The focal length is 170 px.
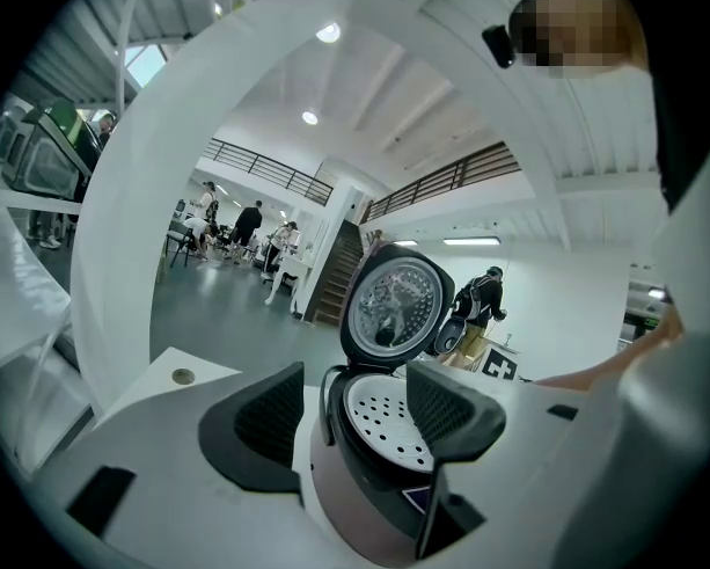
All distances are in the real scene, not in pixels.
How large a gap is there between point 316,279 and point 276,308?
0.801 meters

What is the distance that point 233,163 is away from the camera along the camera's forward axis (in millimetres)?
4159

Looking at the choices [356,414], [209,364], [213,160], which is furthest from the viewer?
[213,160]

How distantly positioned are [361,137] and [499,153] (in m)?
4.651

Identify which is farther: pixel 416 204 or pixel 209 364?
pixel 416 204

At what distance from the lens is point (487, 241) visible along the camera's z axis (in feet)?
8.043

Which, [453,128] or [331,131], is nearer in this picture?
[453,128]

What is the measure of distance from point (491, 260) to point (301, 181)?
5789 millimetres

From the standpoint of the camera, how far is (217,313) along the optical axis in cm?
163.8

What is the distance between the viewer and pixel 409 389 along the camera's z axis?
3.44 inches

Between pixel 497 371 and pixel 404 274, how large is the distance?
0.237 metres

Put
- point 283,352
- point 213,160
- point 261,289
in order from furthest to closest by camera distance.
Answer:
1. point 213,160
2. point 261,289
3. point 283,352

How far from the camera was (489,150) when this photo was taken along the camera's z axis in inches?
78.66

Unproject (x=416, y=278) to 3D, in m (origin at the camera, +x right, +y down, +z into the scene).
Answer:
(0.131, -0.012, 0.360)

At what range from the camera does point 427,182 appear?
3413mm

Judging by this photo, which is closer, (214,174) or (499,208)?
(499,208)

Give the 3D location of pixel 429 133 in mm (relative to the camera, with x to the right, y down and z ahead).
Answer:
(2072, -4213, 3718)

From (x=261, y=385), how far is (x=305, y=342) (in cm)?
206.4

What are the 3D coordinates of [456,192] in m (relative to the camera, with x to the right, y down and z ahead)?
(1.649, -1.477, 2.384)

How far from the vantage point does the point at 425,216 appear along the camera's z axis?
3033mm

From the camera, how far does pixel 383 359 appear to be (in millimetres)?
385

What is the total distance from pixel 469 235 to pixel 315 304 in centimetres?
312.2

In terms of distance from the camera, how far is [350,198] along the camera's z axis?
2356 millimetres
